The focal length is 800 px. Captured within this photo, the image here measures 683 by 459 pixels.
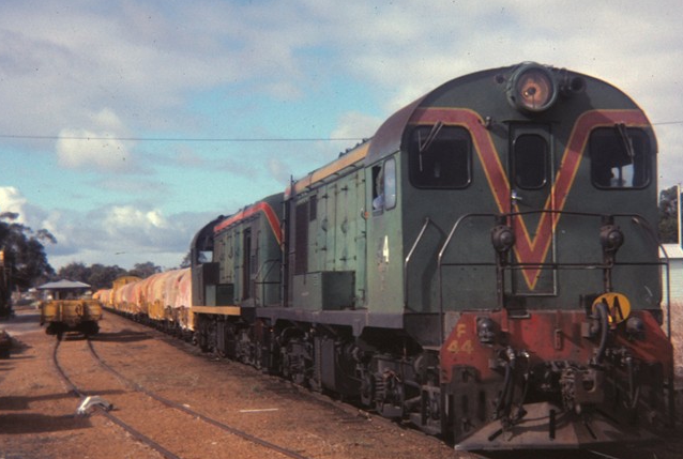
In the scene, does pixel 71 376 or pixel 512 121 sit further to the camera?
pixel 71 376

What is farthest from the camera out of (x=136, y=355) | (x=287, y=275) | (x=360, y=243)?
(x=136, y=355)

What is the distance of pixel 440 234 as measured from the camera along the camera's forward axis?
28.7ft

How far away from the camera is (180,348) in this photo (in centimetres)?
2606

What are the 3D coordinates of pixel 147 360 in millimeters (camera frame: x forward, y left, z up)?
(22019, 5334, -3590)

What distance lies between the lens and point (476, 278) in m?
8.61

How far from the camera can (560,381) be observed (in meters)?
7.55

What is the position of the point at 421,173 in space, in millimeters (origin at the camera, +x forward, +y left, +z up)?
(8731, -876, 610)

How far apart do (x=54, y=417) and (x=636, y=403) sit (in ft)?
27.6

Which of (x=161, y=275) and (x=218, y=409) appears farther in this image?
(x=161, y=275)

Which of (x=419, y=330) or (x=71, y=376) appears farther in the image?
(x=71, y=376)

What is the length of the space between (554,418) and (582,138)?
3.17 meters

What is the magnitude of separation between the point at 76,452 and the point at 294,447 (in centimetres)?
251

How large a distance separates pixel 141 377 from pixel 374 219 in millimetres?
9840

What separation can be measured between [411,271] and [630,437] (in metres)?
2.76

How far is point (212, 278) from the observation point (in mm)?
22379

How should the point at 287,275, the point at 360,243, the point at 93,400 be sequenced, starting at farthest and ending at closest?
the point at 287,275, the point at 93,400, the point at 360,243

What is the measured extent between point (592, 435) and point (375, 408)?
430cm

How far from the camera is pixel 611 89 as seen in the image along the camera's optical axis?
8.93 m

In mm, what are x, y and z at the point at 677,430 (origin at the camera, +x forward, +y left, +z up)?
(9755, -4172, -2502)

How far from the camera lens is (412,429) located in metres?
10.1

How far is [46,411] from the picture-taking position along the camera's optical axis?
12.7 meters

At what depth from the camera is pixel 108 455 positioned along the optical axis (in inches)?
357
